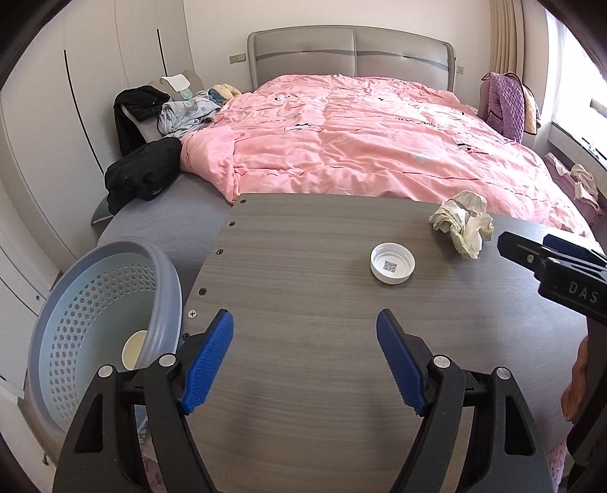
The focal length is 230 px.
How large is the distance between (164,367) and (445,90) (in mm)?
2218

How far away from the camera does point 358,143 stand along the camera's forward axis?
1.809ft

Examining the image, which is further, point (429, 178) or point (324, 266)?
point (429, 178)

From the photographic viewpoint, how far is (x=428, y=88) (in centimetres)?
141.8

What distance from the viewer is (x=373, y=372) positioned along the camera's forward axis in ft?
0.47

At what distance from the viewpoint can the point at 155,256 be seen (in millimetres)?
197

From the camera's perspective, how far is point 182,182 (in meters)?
0.61

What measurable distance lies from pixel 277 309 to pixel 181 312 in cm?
8.4

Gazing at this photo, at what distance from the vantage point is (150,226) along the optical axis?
0.50 meters

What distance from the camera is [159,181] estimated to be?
0.56m

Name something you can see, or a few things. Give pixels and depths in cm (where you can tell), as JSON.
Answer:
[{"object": "white bottle cap", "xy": [393, 263], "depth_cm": 20.2}, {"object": "grey wood-grain table", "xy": [296, 243], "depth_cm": 22.8}, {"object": "pink quilt", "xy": [360, 144], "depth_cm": 54.7}, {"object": "pale blue perforated basket", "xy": [95, 303]}, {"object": "paper cup", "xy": [135, 349], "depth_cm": 26.4}]

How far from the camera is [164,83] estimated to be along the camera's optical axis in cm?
112.0

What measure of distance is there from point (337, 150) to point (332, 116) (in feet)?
1.16

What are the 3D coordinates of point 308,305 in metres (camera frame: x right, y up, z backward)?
(0.003, -0.037, -0.184)

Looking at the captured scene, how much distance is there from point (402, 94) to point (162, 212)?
5.427 feet

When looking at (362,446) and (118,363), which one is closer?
(362,446)

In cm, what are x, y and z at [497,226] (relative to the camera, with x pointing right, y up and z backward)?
(25.4, 4.2, -22.8)

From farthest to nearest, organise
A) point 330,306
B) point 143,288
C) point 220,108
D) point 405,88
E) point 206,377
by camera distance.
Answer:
point 405,88, point 220,108, point 143,288, point 330,306, point 206,377
